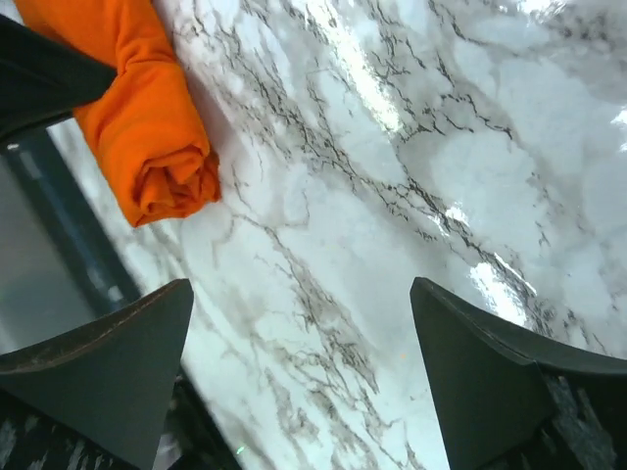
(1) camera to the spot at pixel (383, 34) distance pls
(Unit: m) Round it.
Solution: 0.19 m or so.
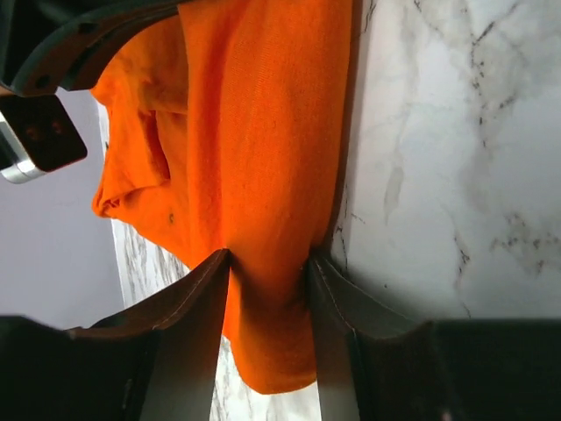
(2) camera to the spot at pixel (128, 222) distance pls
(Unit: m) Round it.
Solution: 0.38 m or so.
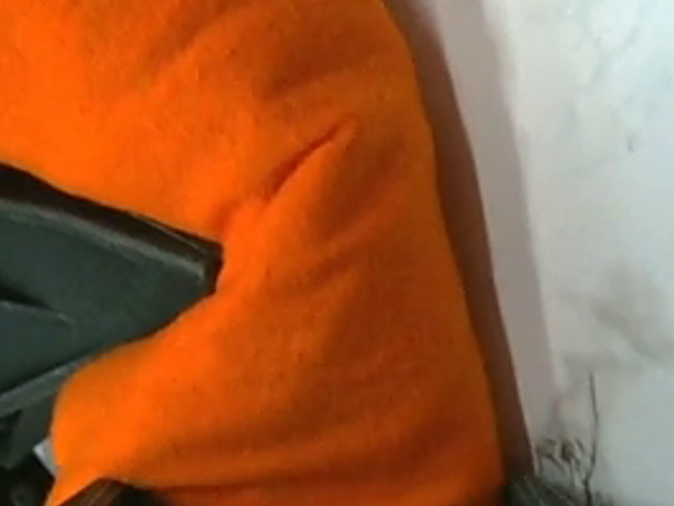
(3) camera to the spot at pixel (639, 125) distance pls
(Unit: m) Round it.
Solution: 0.13 m or so.
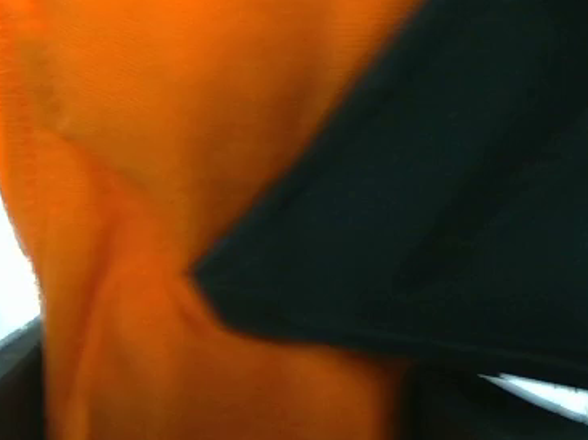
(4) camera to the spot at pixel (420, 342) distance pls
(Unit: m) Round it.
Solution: 0.09 m or so.
